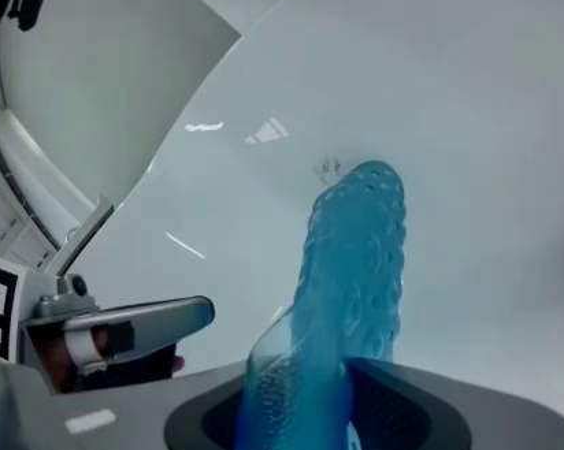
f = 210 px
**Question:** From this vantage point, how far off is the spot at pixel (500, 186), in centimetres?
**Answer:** Roughly 16.1 cm

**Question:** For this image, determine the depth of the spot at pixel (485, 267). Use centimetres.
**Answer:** Roughly 20.8 cm

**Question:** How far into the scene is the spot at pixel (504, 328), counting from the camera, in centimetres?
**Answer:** Roughly 20.5 cm

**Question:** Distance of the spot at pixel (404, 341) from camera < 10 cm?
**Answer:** No

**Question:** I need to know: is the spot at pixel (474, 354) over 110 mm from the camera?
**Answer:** Yes

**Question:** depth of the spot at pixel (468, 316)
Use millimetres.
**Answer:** Roughly 249 mm

